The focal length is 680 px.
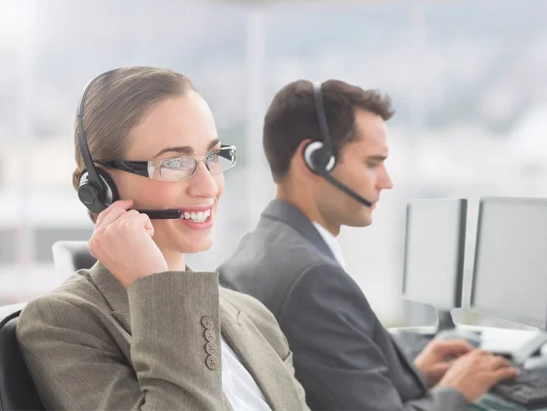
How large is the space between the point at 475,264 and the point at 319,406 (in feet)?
2.68

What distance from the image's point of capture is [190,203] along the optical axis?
1.12 metres

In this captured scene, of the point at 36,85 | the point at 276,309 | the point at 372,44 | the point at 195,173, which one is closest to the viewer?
the point at 195,173

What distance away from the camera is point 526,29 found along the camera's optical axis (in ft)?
19.9

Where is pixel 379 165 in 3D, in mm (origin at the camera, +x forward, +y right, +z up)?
(1838, 286, 109)

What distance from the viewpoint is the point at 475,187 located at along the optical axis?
5.98 m

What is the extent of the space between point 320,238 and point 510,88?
534cm

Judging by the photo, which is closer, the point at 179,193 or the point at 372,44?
the point at 179,193

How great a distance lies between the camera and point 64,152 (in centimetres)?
585

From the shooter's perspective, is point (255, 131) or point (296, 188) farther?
point (255, 131)

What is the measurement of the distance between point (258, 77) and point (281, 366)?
4.95 meters

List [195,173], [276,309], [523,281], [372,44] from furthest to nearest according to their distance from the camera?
1. [372,44]
2. [523,281]
3. [276,309]
4. [195,173]

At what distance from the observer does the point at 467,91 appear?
641 cm

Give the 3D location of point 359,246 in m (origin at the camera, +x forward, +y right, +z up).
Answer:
(5.77, 0.73, -0.35)

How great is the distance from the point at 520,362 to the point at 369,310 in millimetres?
588

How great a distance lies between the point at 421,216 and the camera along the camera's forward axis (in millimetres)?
2202

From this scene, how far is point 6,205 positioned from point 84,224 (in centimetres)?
72

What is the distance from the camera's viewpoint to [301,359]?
1.52 meters

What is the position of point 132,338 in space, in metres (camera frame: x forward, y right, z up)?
(0.98, -0.20, -0.19)

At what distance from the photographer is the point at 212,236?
1167mm

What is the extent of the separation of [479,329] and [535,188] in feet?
13.6

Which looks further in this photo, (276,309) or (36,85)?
(36,85)

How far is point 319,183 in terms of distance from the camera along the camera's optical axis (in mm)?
1786
